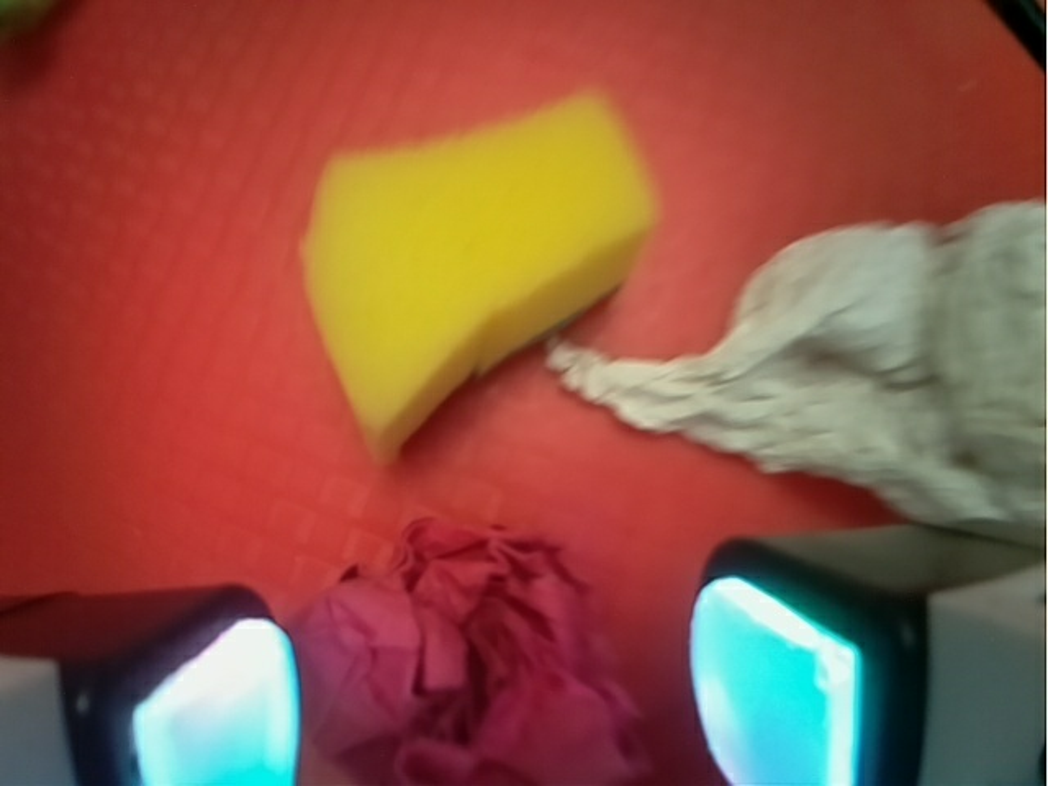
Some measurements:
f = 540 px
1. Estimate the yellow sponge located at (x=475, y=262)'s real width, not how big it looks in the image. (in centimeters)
That'd be about 3.7 cm.
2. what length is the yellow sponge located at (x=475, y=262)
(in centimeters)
It's 5.5 cm long.
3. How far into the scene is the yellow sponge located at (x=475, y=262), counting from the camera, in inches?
Somewhere near 3.0 in.
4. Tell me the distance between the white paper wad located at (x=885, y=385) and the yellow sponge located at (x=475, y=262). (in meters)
I'd say 0.077 m.
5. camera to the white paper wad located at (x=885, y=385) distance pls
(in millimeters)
It's roughly 94 mm from the lens.
